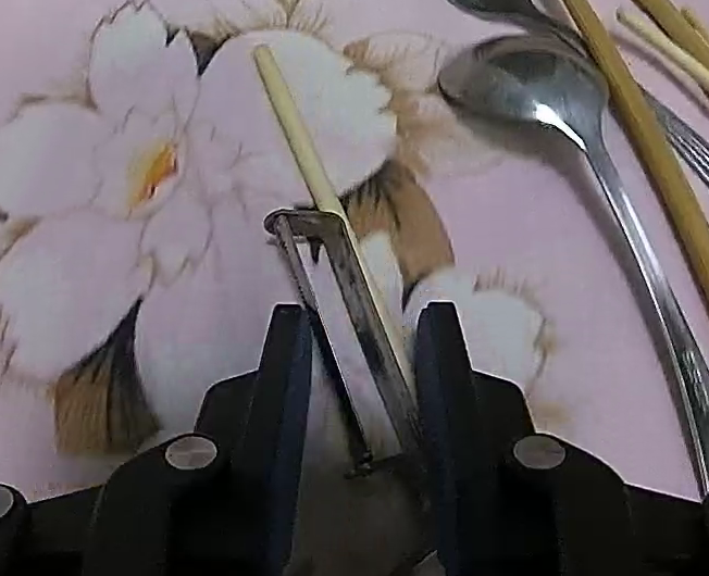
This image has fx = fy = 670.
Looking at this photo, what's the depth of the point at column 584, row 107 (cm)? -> ~15.2cm
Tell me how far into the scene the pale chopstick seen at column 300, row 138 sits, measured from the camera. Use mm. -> ~148mm
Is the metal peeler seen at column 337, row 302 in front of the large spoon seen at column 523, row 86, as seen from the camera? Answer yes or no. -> yes
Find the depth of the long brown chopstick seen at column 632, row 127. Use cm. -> ~15.7cm
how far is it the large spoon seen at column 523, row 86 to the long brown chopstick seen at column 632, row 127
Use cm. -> ~3.1cm
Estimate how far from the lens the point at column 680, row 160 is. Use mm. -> ~159mm
